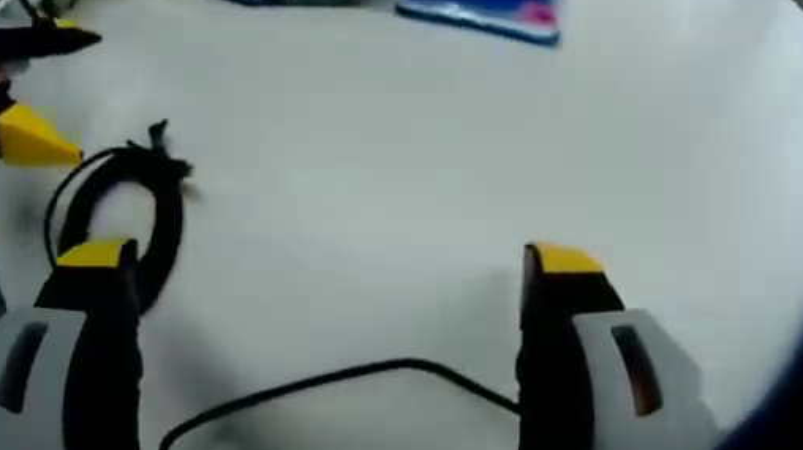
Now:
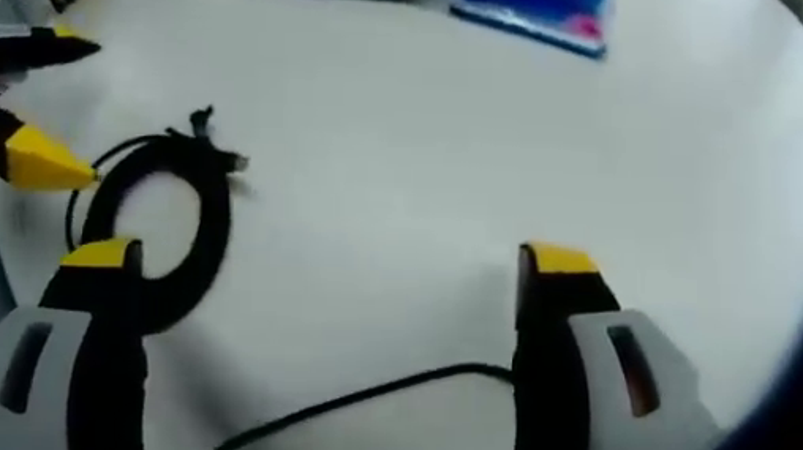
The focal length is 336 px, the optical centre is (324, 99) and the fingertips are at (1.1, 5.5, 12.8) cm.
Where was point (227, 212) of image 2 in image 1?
[180, 216]
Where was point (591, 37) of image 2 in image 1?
[544, 24]
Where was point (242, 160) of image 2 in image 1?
[187, 167]
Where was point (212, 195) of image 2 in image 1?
[165, 200]
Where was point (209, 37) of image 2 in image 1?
[172, 52]
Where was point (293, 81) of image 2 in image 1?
[244, 90]
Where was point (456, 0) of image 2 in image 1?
out of view
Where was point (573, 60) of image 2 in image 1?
[527, 50]
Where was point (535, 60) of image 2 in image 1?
[488, 53]
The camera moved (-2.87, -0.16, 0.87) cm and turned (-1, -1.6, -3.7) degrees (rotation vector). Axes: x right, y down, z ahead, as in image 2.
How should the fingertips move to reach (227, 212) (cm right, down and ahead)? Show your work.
Same point in image 1: (180, 216)
Lens distortion: too large to triangulate
Depth ≈ 15.6 cm
Right of the camera ≈ -4.9 cm
Down from the camera ≈ 5.7 cm
Offset = (right, down, depth) - fingertips = (-4.9, 5.7, 15.6) - (1.1, 5.5, 12.8) = (-6.0, 0.2, 2.8) cm
Would closing now pinch that exact spot? no
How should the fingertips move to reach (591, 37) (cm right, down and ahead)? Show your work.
Same point in image 1: (544, 24)
Lens distortion: too large to triangulate
Depth ≈ 19.1 cm
Right of the camera ≈ 20.2 cm
Down from the camera ≈ -4.7 cm
Offset = (right, down, depth) - fingertips = (20.2, -4.7, 19.1) - (1.1, 5.5, 12.8) = (19.1, -10.2, 6.3) cm
Would closing now pinch that exact spot? no
